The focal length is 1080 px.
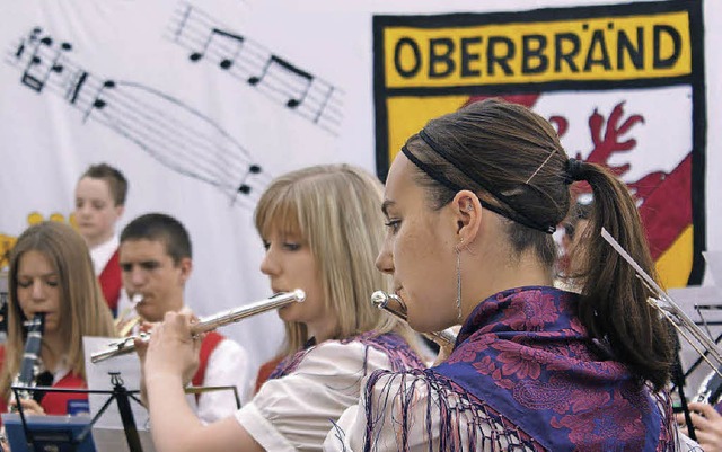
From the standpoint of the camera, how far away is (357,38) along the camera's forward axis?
4.33 metres

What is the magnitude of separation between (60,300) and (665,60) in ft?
8.08

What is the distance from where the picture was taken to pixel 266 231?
8.49 ft

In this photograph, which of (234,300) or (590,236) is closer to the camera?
(590,236)

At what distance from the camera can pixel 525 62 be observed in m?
4.25

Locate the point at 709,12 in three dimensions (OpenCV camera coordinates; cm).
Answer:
(133, -81, 412)

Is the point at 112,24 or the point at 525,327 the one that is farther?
the point at 112,24

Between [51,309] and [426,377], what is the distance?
9.28 ft

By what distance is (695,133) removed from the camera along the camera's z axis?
162 inches

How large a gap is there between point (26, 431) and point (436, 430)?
159cm

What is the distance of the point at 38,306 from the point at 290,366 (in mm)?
1893

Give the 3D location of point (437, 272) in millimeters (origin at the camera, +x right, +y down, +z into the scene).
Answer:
(109, 66, 1541)

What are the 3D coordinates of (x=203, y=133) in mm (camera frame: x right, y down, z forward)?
(-644, -379, 4414)

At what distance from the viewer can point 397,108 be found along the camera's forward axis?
4.30 m

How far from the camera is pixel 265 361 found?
14.4 ft

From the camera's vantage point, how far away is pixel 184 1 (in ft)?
14.6

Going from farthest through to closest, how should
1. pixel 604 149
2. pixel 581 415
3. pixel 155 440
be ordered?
pixel 604 149 > pixel 155 440 > pixel 581 415

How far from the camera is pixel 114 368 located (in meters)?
2.85

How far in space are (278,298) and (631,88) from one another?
7.19 feet

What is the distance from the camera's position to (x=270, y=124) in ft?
14.4

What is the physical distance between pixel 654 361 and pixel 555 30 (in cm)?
292

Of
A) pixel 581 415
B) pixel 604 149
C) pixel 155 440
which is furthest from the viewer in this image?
pixel 604 149

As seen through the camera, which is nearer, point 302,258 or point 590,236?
point 590,236
